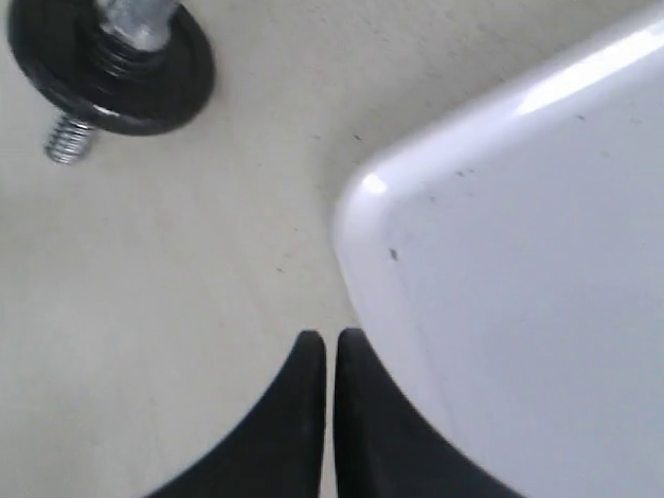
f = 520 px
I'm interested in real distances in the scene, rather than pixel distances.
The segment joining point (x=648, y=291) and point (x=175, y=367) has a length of 205 mm.
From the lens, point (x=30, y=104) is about 351 mm away.
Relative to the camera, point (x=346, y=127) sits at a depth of 232 mm.
